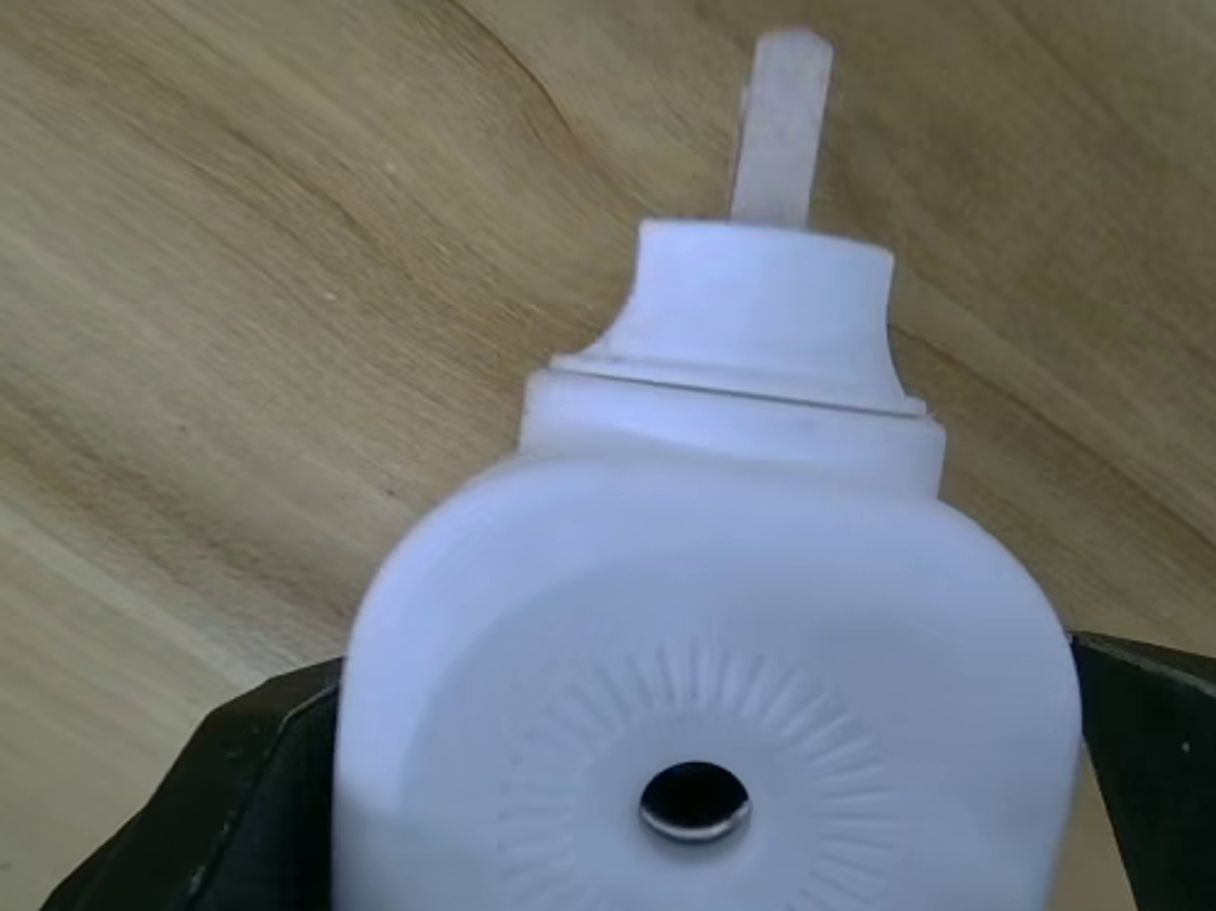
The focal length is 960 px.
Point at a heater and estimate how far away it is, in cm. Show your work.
Position in the image: (703, 822)
Edge pixels: (391, 559), (1052, 612)
Span in the image = √((1052 - 391)² + (612 - 559)²) = 663 px
Actual span ≈ 5.1 cm
Distance = focal length · actual span / span in the image = 960 · 5.1 / 663 = 7.4 cm
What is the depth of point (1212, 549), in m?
0.115
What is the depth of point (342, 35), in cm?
10.2
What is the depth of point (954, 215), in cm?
10.5
